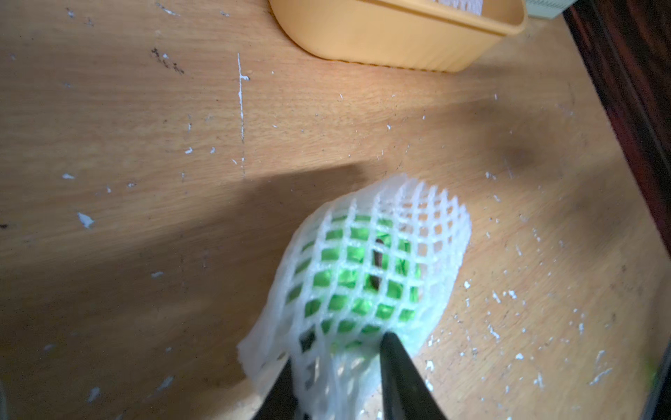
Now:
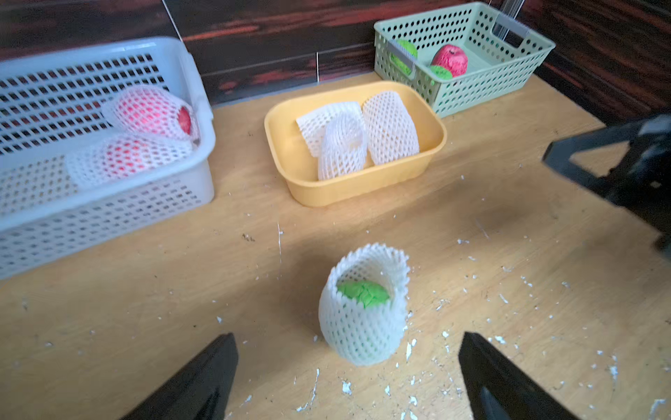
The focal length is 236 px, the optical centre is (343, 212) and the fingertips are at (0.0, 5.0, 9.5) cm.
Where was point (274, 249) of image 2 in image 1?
[228, 105]
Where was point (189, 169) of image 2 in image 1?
out of view
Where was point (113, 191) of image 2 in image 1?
out of view
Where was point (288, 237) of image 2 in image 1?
[259, 90]
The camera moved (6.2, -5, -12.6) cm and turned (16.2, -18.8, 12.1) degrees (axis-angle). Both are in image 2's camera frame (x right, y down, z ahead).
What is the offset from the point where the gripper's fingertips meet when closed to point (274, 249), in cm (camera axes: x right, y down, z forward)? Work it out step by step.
In image 1: (228, 105)
Lens distortion: small, but non-square pixels can throw off triangulation
Depth by eye: about 30.0 cm
Right of the camera: about -8.8 cm
Down from the camera: about 4.4 cm
Offset = (right, down, depth) - fingertips = (-8.8, 4.4, 30.0) - (0.0, 5.0, 9.5) = (-8.8, -0.6, 20.5) cm
Between the fingers? no
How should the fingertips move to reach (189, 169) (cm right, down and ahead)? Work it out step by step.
In image 1: out of view, so can't triangulate
Depth by eye: about 23.4 cm
Right of the camera: about -15.4 cm
Down from the camera: about -4.0 cm
Offset = (right, down, depth) - fingertips = (-15.4, -4.0, 23.4) - (0.0, 5.0, 9.5) = (-15.4, -9.0, 13.9) cm
Between the fingers? no
